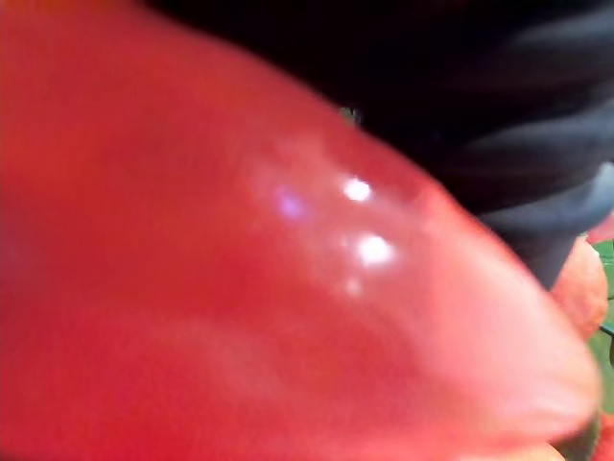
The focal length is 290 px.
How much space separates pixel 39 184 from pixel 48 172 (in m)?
0.011

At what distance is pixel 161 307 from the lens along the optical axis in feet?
0.292

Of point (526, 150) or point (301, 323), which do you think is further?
point (301, 323)

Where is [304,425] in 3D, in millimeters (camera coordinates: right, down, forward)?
(-3, 55, 87)

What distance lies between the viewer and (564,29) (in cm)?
7.1

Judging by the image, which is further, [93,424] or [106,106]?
[106,106]

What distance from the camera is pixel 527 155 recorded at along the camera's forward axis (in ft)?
0.229

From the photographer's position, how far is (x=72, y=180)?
3.80 inches

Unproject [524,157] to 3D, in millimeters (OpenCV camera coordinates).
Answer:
(50, -20, 70)

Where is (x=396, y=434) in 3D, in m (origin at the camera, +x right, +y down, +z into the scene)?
(0.026, 0.062, 0.093)

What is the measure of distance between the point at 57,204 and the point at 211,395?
0.076 meters

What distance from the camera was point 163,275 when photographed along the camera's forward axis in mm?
93

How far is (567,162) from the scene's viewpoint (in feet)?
0.230

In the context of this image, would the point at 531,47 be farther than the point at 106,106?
No

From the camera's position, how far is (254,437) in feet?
0.269

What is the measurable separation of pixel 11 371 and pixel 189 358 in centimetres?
4.1

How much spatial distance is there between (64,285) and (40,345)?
16 millimetres

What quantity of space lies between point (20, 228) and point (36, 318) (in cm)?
3.1

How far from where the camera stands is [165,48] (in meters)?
0.078

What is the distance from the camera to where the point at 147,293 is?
0.089 metres

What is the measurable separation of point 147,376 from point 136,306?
0.80 inches
